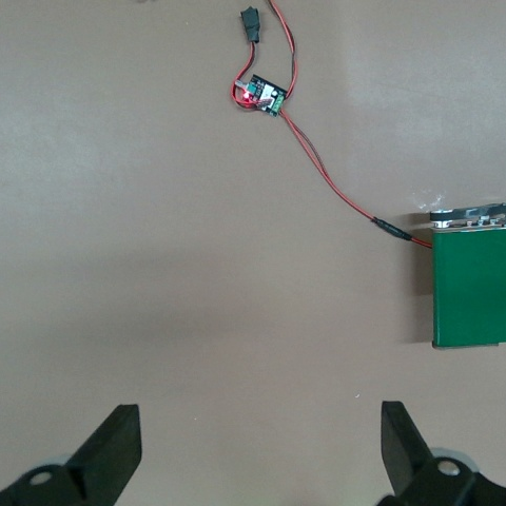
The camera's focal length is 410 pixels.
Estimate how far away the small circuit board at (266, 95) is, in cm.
52.3
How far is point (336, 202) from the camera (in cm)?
55.6
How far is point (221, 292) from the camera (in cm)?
58.2
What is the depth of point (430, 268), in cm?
57.3
